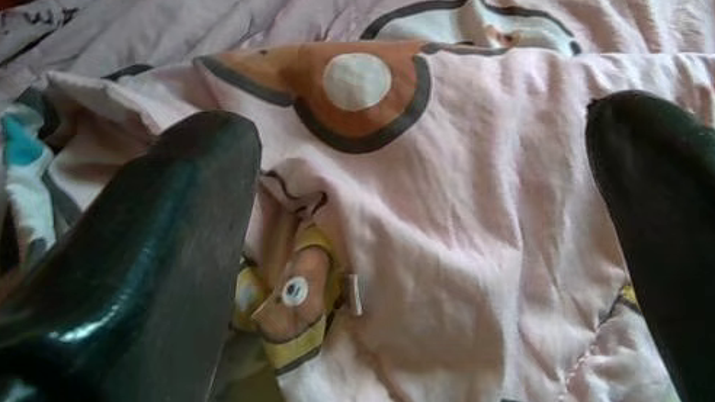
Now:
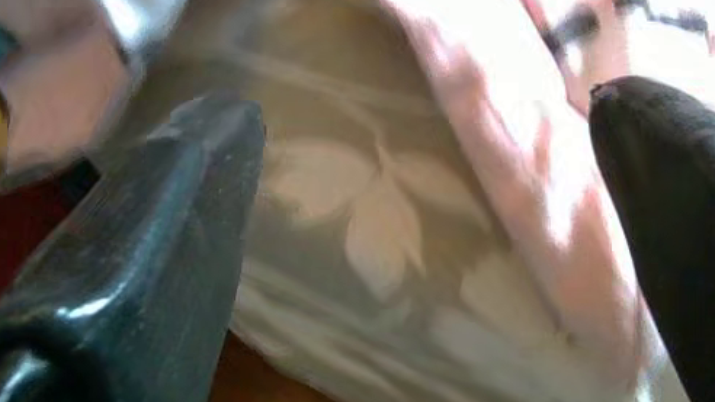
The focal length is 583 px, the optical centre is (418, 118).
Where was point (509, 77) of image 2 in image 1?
out of view
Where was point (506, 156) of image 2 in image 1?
out of view
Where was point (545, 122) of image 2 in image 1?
out of view
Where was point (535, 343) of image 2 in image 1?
out of view
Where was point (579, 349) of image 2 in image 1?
out of view
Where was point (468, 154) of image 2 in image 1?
out of view
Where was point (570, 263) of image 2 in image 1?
out of view
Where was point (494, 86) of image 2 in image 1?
out of view
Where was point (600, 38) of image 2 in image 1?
out of view
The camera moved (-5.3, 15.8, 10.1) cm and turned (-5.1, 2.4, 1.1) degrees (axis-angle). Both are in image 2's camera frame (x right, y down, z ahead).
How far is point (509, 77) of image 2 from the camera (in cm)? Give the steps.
Match in image 1: out of view, so can't triangulate
Estimated depth ~ 18.3 cm
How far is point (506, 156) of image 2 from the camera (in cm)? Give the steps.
Match in image 1: out of view, so can't triangulate
Estimated depth ~ 17.9 cm
